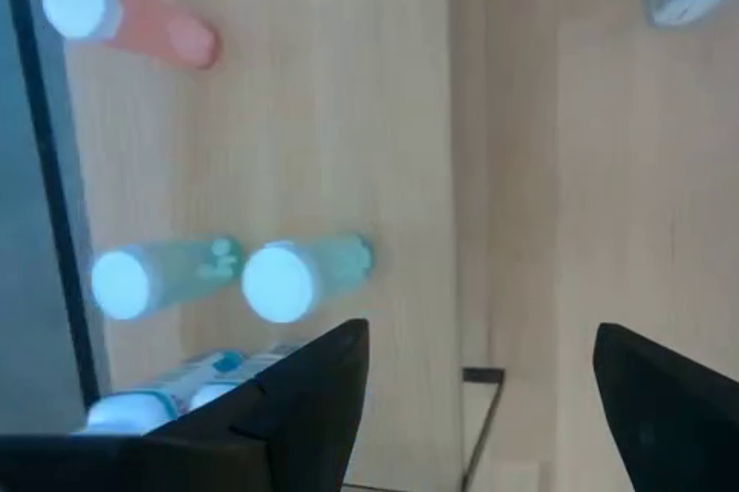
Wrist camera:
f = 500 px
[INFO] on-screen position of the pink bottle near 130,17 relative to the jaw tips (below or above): Above
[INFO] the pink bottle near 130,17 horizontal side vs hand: Left
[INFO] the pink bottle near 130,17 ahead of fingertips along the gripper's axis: 4.0 inches
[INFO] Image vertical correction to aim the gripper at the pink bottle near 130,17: Up
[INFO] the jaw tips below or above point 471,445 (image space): Above
